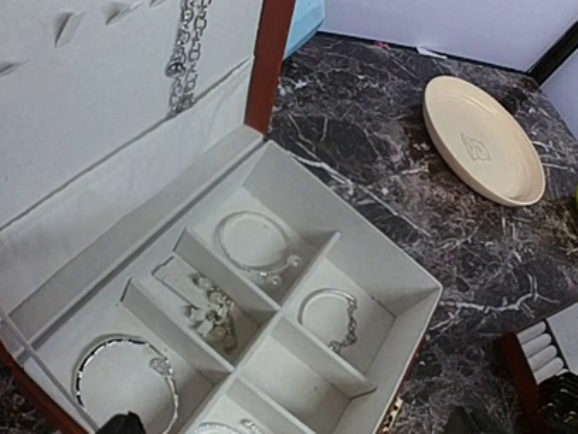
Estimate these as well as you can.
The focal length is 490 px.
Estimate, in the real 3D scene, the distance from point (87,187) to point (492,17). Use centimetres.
70.7 centimetres

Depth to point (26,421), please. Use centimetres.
23.1 centimetres

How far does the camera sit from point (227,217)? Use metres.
0.360 metres

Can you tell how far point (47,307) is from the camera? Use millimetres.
217 millimetres

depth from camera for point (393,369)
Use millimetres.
302 millimetres

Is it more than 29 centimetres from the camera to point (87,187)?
nope

